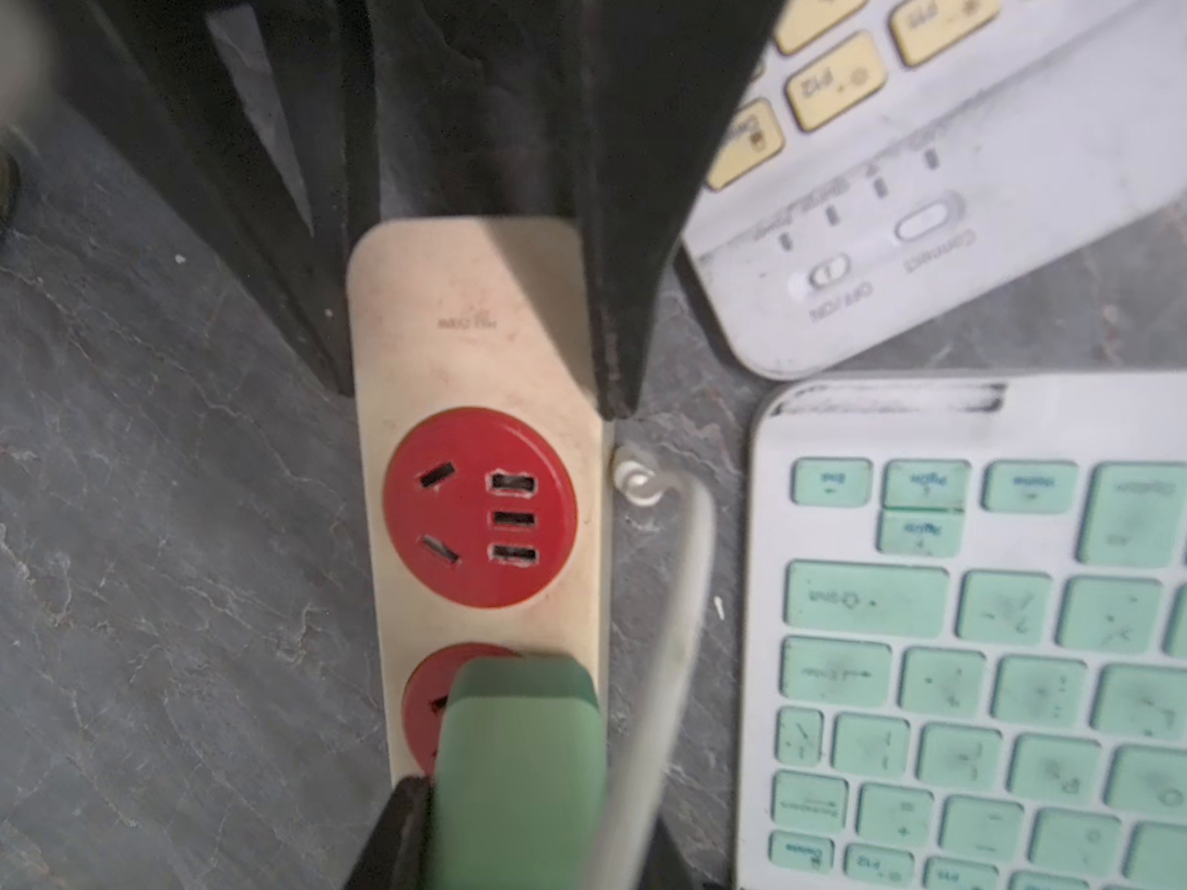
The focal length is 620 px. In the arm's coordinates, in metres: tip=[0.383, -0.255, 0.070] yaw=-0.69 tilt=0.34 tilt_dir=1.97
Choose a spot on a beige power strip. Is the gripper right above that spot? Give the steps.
Beige power strip: at (471, 332)
Where the gripper would land: (524, 797)
Gap right in the image ≈ -0.018 m
Gap up in the image ≈ 0.062 m
Image right, in the arm's axes = (cos(yaw), sin(yaw)) = (cos(-0.69), sin(-0.69)) = (0.771, -0.637)
Image up, in the arm's axes = (-sin(yaw), cos(yaw)) = (0.637, 0.771)
Move = gap right · image right + gap up · image up = -0.018 · (0.771, -0.637) + 0.062 · (0.637, 0.771) = (0.026, 0.059) m
Goal = tip + move = (0.383, -0.255) + (0.026, 0.059) = (0.409, -0.196) m
Distance to move = √(0.026² + 0.059²) = 0.064 m
Lined up (within 0.02 m)? 0.064 ≥ 0.02, so no
